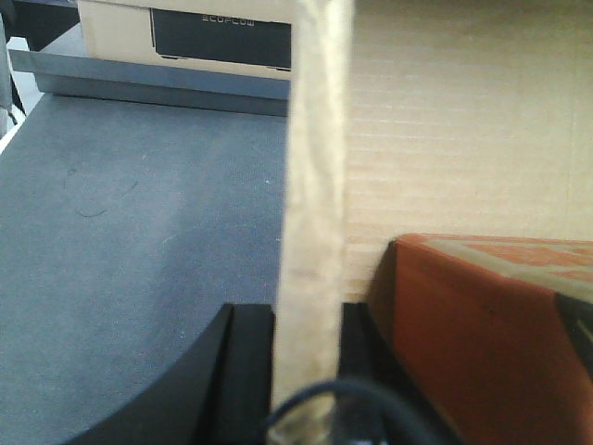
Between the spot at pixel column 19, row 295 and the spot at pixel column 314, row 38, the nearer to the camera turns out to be the spot at pixel column 314, row 38.
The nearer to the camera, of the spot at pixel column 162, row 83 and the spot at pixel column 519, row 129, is the spot at pixel column 519, row 129.
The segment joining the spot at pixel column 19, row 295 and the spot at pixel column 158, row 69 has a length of 0.418 metres.
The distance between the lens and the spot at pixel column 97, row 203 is 0.640 metres.
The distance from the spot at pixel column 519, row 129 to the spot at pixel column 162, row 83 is 0.644 metres.
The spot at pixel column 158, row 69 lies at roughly 0.766 metres from the camera.
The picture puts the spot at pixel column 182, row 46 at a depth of 0.758 metres.
